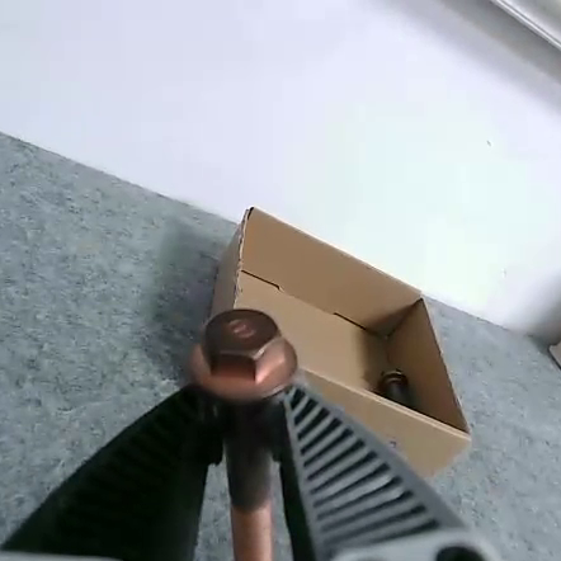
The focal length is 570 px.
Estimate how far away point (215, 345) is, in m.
0.111
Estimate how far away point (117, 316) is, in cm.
33.6
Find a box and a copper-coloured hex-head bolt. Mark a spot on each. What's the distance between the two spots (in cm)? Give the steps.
Box: pixel (356, 324), depth ~ 46.4 cm
Copper-coloured hex-head bolt: pixel (243, 361), depth ~ 10.9 cm
Offset across the image ~ 7.9 cm
Depth offset = 46.4 - 10.9 = 35.5 cm
Straight-line distance = sqrt(offset across the image**2 + depth offset**2) = sqrt(7.9**2 + 35.5**2) = 36.4 cm
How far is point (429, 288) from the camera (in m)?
0.590
